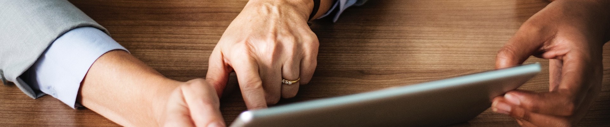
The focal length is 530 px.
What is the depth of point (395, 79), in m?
0.541
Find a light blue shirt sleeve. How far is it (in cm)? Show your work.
Pixel: (68, 62)
Endpoints: (37, 91), (105, 33)
Span in the image = √((105 - 37)² + (91 - 33)²) = 89 px
Actual span ≈ 8.5 cm
Depth = focal length · actual span / span in the image = 530 · 8.5 / 89 = 50.6 cm
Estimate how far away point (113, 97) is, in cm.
48.1
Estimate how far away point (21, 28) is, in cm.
50.9
